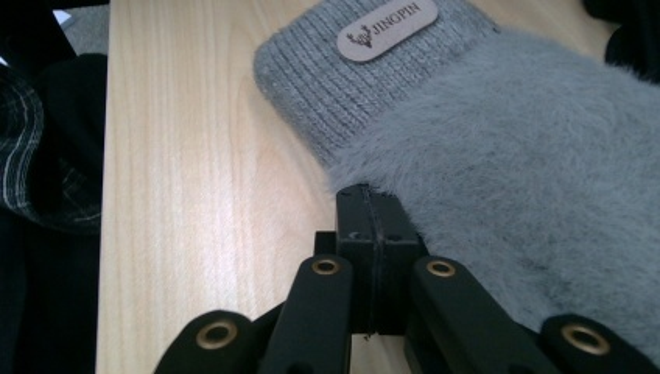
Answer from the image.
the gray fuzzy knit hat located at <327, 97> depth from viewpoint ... 13.2 cm
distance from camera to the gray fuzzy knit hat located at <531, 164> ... 11.2 cm
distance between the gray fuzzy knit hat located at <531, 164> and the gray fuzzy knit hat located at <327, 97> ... 7.6 cm
